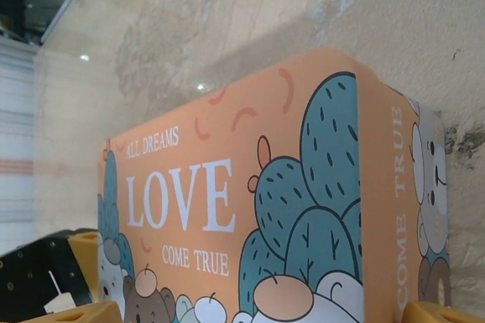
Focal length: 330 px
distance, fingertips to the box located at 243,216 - 2.9 centimetres
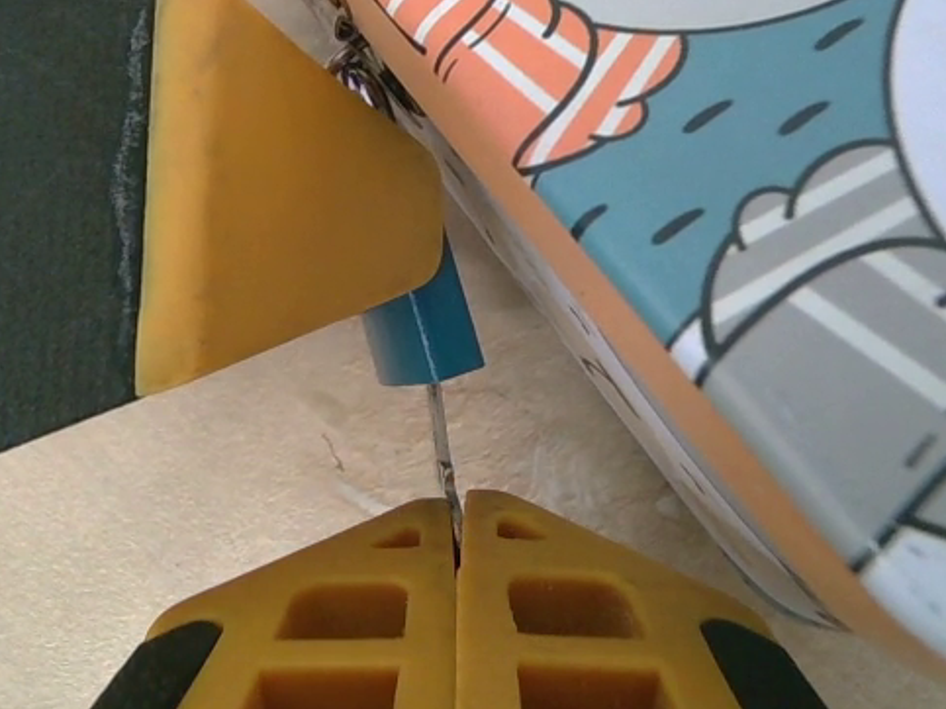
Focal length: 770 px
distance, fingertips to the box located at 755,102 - 6.5 centimetres
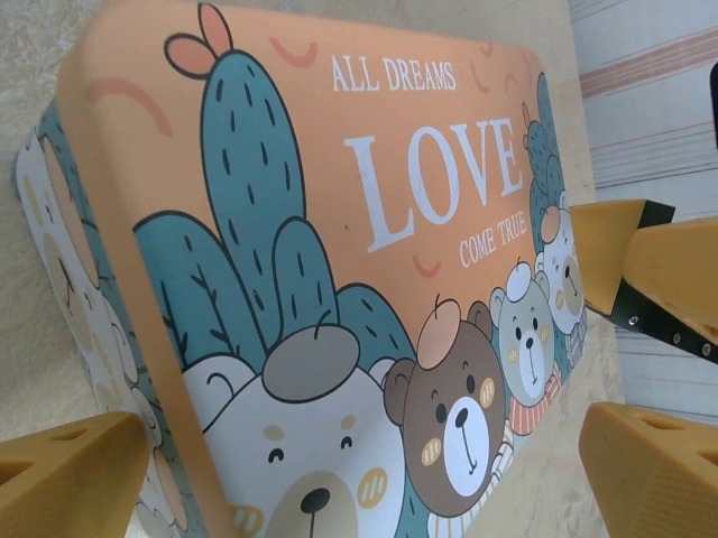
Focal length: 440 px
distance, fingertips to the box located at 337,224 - 4.3 centimetres
